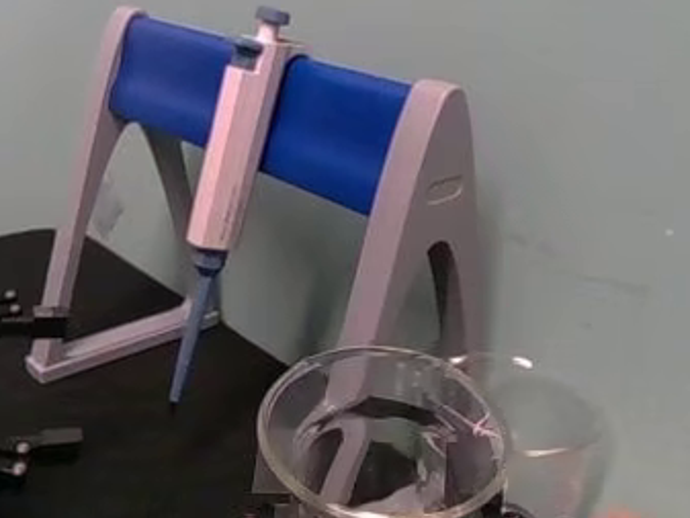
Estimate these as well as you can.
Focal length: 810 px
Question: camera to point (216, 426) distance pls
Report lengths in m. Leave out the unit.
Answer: 0.579

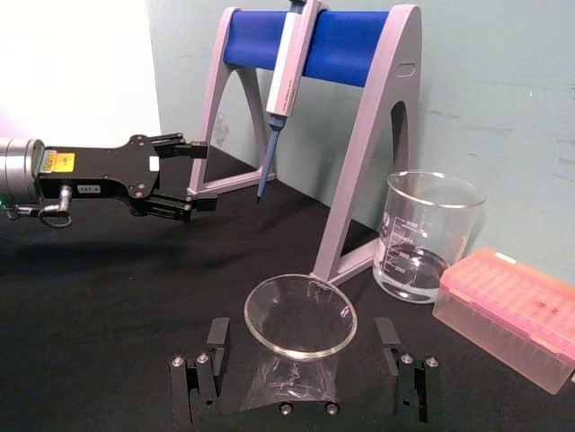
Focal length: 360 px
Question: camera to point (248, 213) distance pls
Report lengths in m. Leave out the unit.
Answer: 0.533

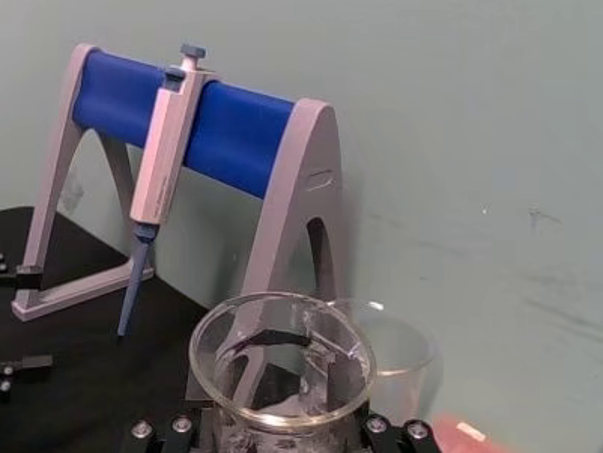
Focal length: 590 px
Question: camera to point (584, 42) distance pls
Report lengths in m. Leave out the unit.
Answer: 0.357

